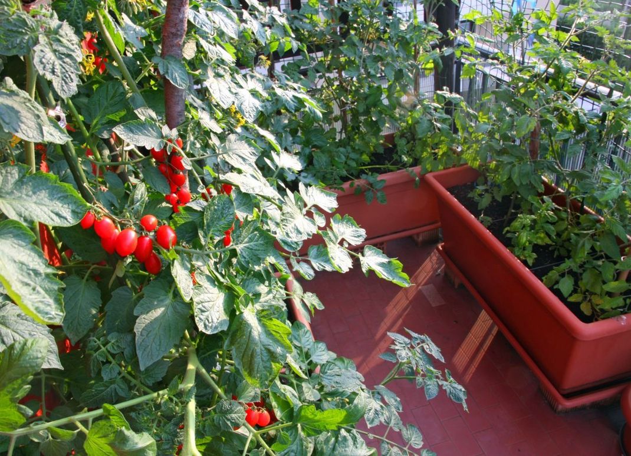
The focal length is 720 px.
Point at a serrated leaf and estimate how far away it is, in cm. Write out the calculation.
Position in the image: (159, 321)
Opposite edges: (143, 369), (168, 282)
Size in pixels = √((168 − 143)² + (369 − 282)²) = 91 px
Actual size ≈ 14.8 cm
Distance from the camera = focal length × actual size / size in pixels = 720 × 14.8 / 91 = 117.1 cm
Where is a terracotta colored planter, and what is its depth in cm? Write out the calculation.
Position in the image: (390, 214)
Opposite edges: (305, 242), (434, 202)
Size in pixels = √((434 − 305)² + (242 − 202)²) = 135 px
Actual size ≈ 49.0 cm
Distance from the camera = focal length × actual size / size in pixels = 720 × 49.0 / 135 = 261.3 cm
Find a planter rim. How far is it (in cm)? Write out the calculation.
Position in the image: (385, 177)
Opposite edges: (327, 190), (420, 171)
Size in pixels = √((420 − 327)² + (190 − 171)²) = 95 px
Actual size ≈ 32.8 cm
Distance from the camera = focal length × actual size / size in pixels = 720 × 32.8 / 95 = 248.6 cm
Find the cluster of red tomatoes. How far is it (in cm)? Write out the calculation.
Position in the image: (132, 238)
Opposite edges: (81, 224), (169, 248)
Size in pixels = √((169 − 81)² + (248 − 224)²) = 91 px
Actual size ≈ 14.6 cm
Distance from the camera = focal length × actual size / size in pixels = 720 × 14.6 / 91 = 115.5 cm
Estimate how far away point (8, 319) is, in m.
1.106
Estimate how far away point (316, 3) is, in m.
2.450
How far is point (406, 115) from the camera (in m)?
2.588
